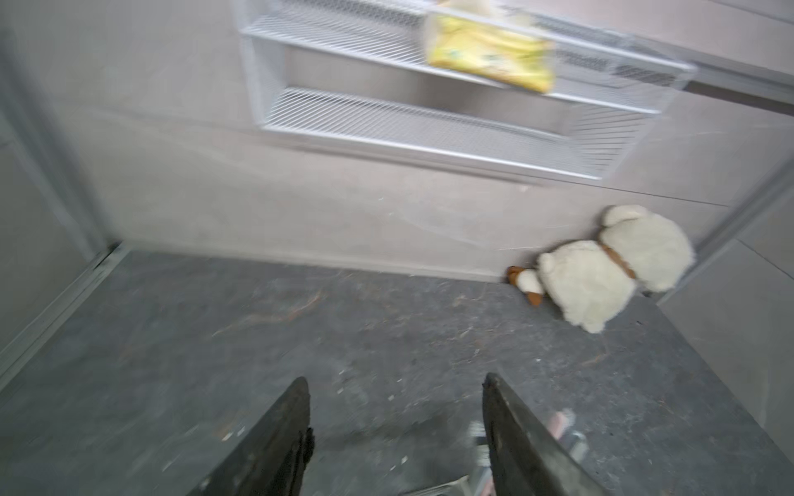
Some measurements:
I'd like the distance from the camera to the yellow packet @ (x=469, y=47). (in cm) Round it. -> 25 centimeters
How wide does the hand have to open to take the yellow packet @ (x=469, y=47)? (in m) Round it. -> 0.05 meters
